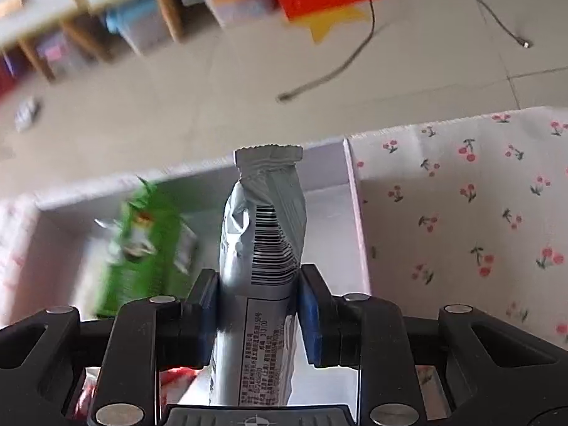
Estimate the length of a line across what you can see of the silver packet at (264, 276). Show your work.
Actual span ≈ 1.9 cm
Endpoints: (220, 272), (296, 279)
Span in pixels = sqrt((296 - 220)^2 + (279 - 272)^2) = 76 px
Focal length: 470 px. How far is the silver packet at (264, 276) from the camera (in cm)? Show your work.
Depth = focal length * actual span / span in pixels = 470 * 1.9 / 76 = 11.8 cm
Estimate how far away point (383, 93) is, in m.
0.780
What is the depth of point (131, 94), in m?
1.067
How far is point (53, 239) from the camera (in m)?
0.349
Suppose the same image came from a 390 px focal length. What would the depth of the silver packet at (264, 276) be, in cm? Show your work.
Depth = focal length * actual span / span in pixels = 390 * 1.9 / 76 = 9.8 cm
